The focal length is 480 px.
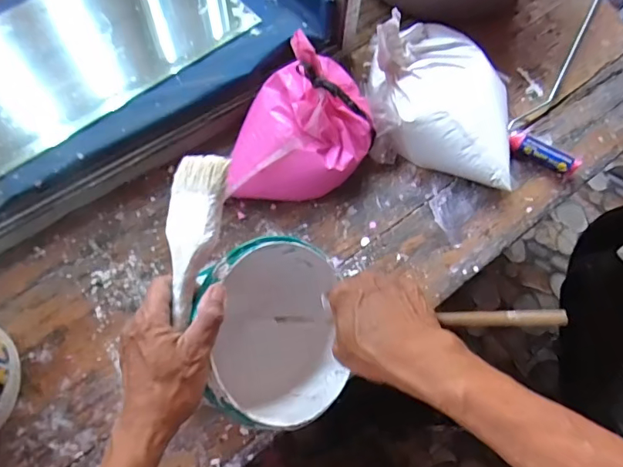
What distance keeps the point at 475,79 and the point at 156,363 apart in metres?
0.588

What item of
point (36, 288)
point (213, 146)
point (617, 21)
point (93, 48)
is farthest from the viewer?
point (93, 48)

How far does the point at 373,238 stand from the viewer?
0.667 meters

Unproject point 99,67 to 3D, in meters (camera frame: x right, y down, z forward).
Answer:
(-0.470, -0.369, 1.066)

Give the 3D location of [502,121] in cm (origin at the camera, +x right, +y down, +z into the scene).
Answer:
(27.5, -16.2, 69.3)

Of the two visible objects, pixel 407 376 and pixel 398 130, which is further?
pixel 398 130

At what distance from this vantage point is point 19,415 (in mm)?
559

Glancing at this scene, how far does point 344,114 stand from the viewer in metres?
0.634

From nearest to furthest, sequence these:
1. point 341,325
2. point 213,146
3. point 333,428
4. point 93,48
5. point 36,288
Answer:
1. point 341,325
2. point 36,288
3. point 213,146
4. point 93,48
5. point 333,428

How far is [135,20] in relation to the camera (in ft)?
3.608

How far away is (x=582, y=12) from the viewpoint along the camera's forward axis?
851 millimetres

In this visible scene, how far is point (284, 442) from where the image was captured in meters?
1.239

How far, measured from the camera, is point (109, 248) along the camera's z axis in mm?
652

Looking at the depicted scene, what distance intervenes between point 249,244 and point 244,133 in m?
0.301

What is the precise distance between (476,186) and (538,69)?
281mm

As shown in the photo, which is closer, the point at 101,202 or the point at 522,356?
the point at 101,202

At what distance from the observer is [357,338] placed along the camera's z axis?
0.349 m

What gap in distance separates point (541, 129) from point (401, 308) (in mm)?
539

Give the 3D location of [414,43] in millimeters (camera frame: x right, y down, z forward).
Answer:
(158, -291, 736)

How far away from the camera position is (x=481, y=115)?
673 mm

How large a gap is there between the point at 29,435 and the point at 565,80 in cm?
91.9

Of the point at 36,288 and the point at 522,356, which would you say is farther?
the point at 522,356

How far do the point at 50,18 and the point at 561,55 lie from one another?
0.962 m
